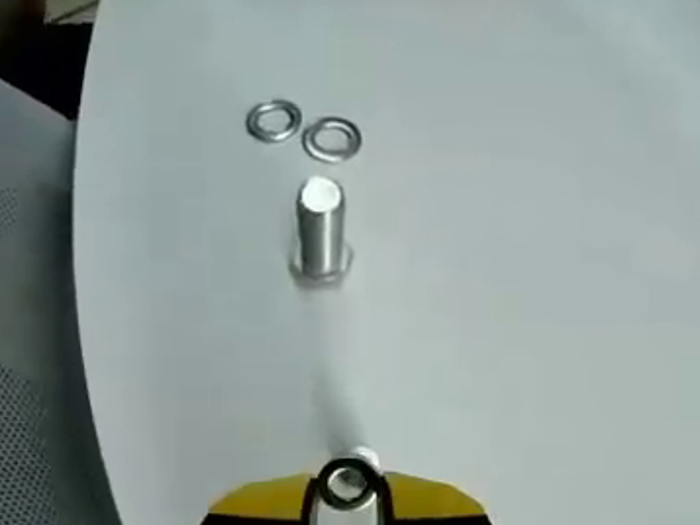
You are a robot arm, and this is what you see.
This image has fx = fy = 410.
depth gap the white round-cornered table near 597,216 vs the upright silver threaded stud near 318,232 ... 3.0 inches
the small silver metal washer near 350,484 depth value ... 4.6 inches
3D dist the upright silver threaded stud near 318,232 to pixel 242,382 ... 3.3 inches
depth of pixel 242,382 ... 7.5 inches
